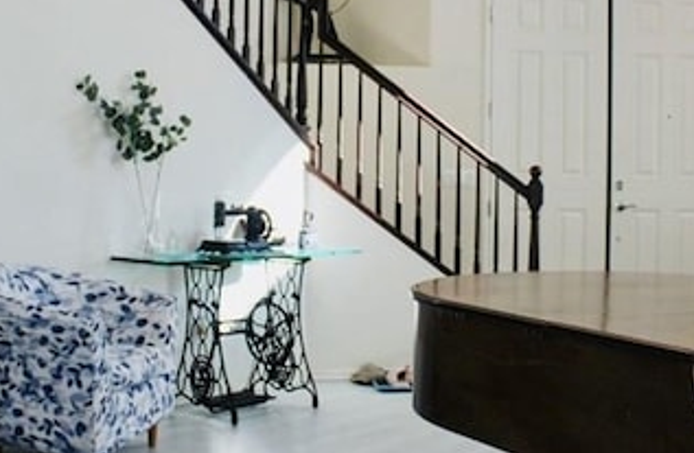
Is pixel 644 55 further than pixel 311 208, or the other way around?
pixel 644 55

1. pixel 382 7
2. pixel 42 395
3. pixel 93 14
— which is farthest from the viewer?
pixel 382 7

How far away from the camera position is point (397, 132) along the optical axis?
258 inches

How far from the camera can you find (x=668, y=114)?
23.9 ft

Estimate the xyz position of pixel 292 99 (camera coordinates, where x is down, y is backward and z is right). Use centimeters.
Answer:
(-80, -638, -34)

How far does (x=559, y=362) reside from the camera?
2189mm

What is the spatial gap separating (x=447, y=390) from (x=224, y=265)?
2744mm

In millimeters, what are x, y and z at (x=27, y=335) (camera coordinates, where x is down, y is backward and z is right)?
(432, -4139, -1270)

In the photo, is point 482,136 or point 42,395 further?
point 482,136

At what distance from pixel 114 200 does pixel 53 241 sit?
391mm

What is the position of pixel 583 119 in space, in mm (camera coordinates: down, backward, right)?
(-761, -7187, 1677)

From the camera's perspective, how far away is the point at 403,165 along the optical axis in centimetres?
684

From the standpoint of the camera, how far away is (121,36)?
200 inches

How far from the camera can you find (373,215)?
616 centimetres

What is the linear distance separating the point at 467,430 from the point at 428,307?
365 millimetres

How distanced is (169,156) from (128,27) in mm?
694

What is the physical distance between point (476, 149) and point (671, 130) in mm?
1833

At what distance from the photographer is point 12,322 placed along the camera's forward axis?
4141 mm

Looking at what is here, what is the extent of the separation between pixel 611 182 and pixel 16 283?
4322 mm

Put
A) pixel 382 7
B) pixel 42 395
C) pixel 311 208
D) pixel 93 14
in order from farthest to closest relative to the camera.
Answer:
1. pixel 382 7
2. pixel 311 208
3. pixel 93 14
4. pixel 42 395

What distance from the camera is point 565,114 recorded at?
7.18 meters

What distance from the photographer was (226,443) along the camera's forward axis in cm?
481

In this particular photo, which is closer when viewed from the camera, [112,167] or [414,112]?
[112,167]
